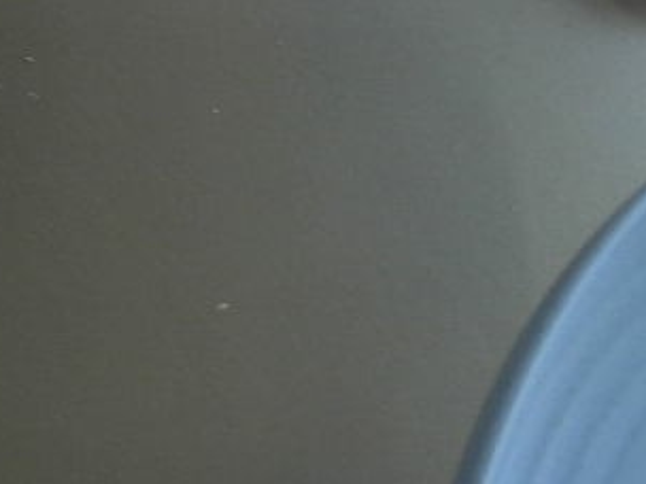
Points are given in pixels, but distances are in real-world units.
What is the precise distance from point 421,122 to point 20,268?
0.432ft

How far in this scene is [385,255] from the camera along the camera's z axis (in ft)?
1.00

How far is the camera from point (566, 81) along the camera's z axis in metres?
0.34

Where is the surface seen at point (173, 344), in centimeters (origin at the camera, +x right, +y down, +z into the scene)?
(-4.1, 2.8, 27.3)

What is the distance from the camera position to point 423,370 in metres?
0.31

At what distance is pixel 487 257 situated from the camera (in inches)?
12.68

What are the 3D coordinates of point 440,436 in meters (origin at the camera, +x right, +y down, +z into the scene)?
(0.037, 0.061, 0.310)

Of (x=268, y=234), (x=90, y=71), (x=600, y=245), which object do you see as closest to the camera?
(x=600, y=245)

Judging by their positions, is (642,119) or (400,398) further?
(642,119)

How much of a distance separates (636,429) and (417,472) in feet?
0.40

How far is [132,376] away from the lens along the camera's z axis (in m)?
0.27

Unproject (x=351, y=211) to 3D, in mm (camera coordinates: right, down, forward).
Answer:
(9, -9, 300)

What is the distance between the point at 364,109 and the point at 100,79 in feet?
0.27

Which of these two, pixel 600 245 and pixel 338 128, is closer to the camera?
pixel 600 245

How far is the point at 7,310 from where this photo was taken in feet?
0.83

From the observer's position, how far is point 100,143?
266 mm

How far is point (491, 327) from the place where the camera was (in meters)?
0.32

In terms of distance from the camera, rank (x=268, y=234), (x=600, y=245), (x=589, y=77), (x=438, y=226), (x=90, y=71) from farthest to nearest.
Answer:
(x=589, y=77) → (x=438, y=226) → (x=268, y=234) → (x=90, y=71) → (x=600, y=245)

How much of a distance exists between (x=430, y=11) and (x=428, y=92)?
0.087 ft

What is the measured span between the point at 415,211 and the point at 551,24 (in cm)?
8.8

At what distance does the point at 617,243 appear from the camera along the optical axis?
17.1 cm

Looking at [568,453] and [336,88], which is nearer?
[568,453]

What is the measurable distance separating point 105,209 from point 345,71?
0.282 ft
